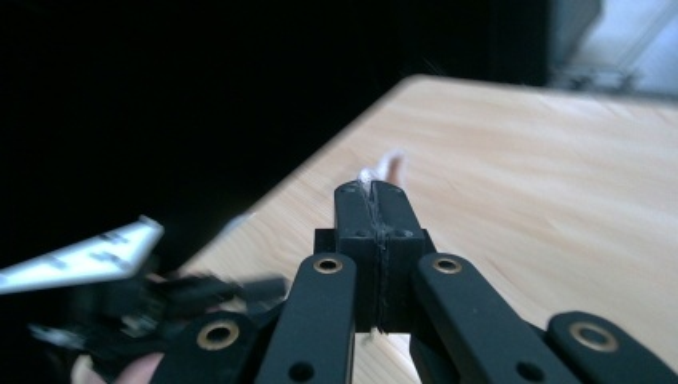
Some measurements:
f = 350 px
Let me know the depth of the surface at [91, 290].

Around 21.1 cm

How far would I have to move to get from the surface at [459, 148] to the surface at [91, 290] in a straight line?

Around 36.9 cm

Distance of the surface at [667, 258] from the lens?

Around 24.4 cm

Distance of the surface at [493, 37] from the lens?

Around 122.4 cm

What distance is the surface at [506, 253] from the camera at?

Around 29.0 cm

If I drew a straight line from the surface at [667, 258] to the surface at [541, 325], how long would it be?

Around 10.2 cm

